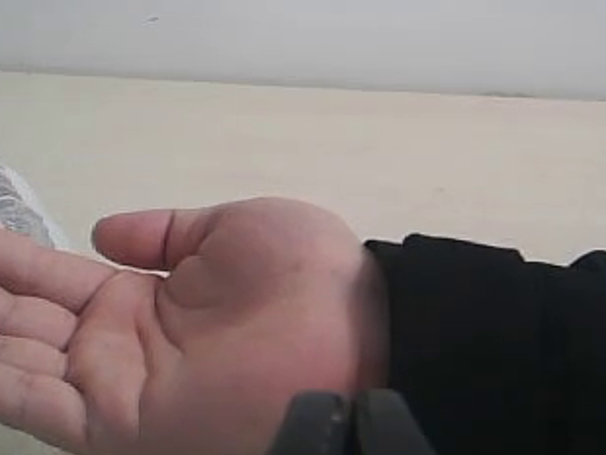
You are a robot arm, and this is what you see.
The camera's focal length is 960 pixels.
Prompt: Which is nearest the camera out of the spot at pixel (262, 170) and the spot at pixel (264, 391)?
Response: the spot at pixel (264, 391)

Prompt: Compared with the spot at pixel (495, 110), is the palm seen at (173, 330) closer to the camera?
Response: yes

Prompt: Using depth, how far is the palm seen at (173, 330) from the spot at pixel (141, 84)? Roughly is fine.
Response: 455mm

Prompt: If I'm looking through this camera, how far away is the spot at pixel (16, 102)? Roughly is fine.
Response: 668mm

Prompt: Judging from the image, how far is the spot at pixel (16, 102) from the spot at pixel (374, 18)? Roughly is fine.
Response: 253mm

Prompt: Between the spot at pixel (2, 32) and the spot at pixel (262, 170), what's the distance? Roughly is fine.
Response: 239mm

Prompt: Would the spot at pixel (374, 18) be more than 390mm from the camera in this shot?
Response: yes

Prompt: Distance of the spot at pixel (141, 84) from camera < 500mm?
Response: no

